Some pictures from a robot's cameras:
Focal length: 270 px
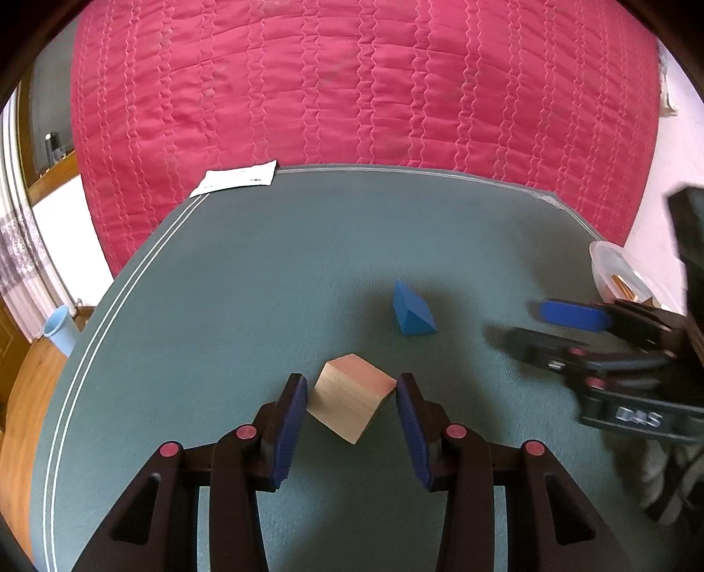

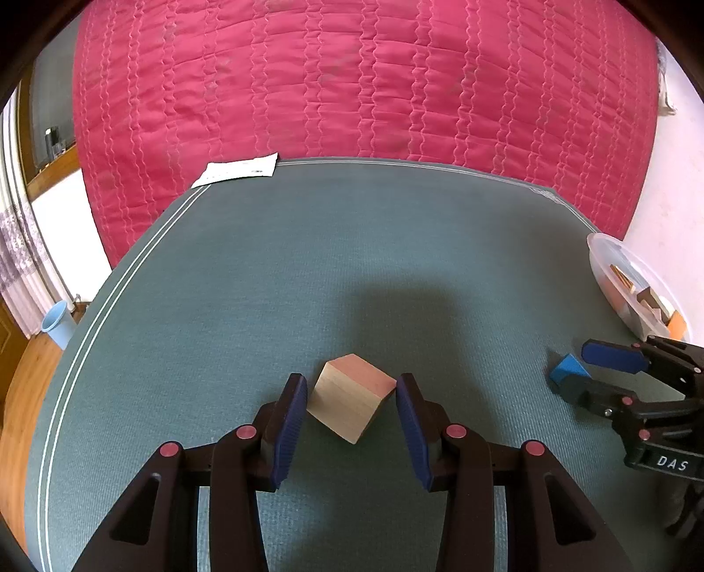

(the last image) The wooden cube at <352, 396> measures 1 in across.
